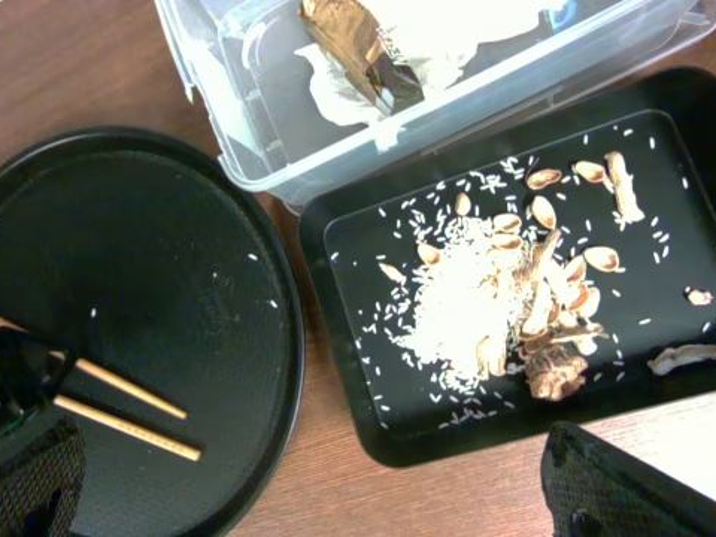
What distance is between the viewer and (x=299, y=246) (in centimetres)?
37.2

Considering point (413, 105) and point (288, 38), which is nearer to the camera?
point (413, 105)

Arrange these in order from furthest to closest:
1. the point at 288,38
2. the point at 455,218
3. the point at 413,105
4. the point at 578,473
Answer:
the point at 288,38, the point at 455,218, the point at 413,105, the point at 578,473

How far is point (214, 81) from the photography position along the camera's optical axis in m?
0.313

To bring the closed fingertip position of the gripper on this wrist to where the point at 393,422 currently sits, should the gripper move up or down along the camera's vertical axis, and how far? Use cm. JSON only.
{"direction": "down", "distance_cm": 7.6}

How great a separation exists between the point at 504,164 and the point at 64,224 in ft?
1.198

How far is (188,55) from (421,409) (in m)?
0.280

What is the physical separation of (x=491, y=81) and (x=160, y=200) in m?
0.270

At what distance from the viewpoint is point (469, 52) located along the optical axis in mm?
352

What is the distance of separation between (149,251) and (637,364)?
0.365 meters

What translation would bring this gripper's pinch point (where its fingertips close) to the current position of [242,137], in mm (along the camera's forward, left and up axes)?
(217, 66, 120)

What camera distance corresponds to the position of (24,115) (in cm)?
42.4

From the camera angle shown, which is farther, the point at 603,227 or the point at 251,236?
the point at 251,236

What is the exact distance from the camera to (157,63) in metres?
0.407

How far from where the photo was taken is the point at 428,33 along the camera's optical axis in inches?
13.97

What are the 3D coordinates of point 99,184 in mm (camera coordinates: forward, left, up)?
(399, 225, 73)

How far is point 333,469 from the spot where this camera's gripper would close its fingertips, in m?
0.284

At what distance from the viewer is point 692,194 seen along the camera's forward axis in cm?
33.6

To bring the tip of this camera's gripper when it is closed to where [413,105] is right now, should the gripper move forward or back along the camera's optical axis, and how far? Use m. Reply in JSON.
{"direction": "forward", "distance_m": 0.192}

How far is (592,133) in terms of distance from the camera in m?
0.347

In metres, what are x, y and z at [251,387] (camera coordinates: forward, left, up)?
(0.366, 0.082, -0.091)

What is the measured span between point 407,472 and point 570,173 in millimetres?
236

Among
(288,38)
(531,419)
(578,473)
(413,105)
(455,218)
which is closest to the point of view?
(578,473)

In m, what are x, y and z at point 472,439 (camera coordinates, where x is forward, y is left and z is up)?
(0.326, -0.074, -0.112)

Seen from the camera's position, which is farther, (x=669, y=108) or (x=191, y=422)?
(x=191, y=422)

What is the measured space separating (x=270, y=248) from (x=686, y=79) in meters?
0.290

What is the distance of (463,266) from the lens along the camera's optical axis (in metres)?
0.349
